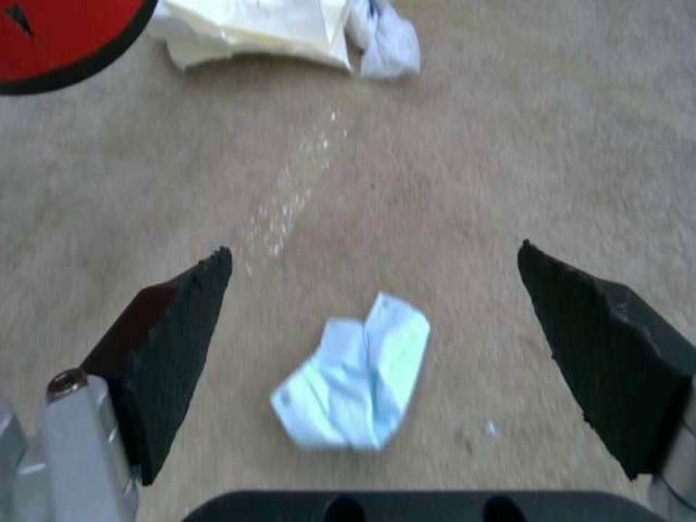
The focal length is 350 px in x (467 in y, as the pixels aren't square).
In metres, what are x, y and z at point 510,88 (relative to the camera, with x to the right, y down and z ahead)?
(0.221, -0.176, 0.480)

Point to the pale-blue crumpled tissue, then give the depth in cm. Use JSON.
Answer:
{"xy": [353, 384], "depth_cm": 26.1}

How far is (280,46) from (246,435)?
0.337 metres

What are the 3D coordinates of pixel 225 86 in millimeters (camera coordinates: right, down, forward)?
(-147, -156, 421)

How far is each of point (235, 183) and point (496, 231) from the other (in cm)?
27.3

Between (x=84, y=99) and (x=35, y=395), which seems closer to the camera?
(x=35, y=395)

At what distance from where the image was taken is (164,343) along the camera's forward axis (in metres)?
0.080

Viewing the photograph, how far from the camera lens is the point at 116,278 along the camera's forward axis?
303 millimetres

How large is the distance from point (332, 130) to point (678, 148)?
1.492 ft

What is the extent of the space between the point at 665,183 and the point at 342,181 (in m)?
0.397

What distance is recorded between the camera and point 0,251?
0.993ft

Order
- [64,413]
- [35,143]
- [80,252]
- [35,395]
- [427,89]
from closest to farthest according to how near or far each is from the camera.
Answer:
[64,413]
[35,395]
[80,252]
[35,143]
[427,89]

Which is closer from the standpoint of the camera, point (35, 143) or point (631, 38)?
point (35, 143)

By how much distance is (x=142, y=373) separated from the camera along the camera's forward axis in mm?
73

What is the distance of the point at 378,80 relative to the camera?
0.457 metres

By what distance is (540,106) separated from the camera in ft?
1.547

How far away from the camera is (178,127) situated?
386 mm

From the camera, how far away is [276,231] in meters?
0.342
